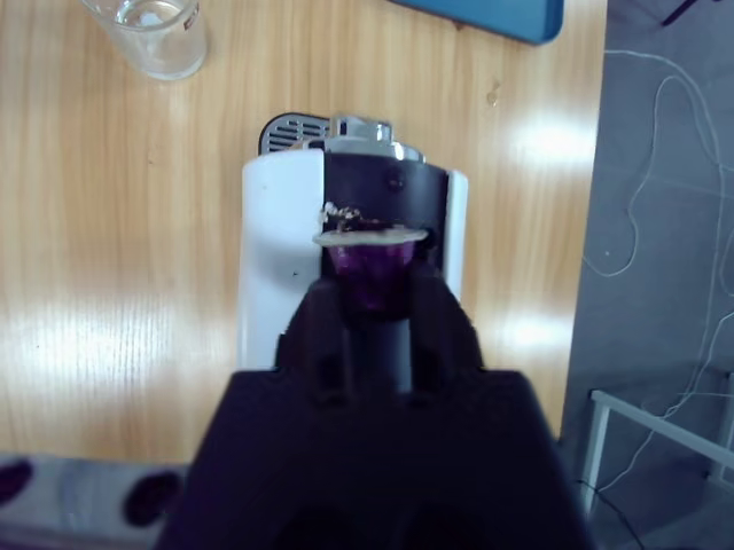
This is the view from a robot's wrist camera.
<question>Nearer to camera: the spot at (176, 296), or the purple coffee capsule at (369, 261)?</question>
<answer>the purple coffee capsule at (369, 261)</answer>
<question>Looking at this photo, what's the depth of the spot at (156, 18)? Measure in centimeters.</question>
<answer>25.9 cm</answer>
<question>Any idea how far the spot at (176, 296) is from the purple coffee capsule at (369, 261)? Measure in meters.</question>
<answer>0.252 m</answer>
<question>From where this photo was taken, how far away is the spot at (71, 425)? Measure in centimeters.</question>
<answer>28.1 cm</answer>
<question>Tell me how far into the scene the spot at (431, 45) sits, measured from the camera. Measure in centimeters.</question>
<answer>34.2 cm</answer>
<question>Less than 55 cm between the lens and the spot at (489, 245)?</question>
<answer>yes</answer>
